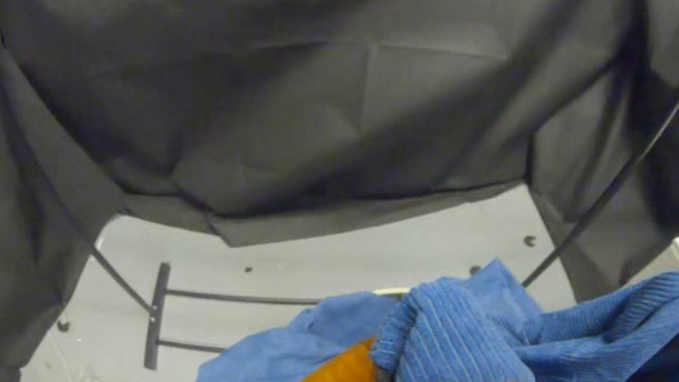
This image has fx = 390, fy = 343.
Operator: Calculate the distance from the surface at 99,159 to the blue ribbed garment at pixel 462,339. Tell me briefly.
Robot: 1182 mm
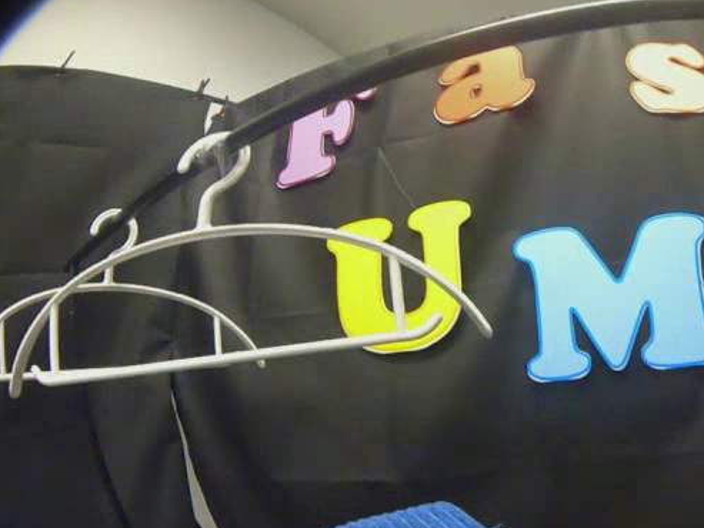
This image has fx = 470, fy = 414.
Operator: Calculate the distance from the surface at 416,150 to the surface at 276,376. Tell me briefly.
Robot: 624 mm
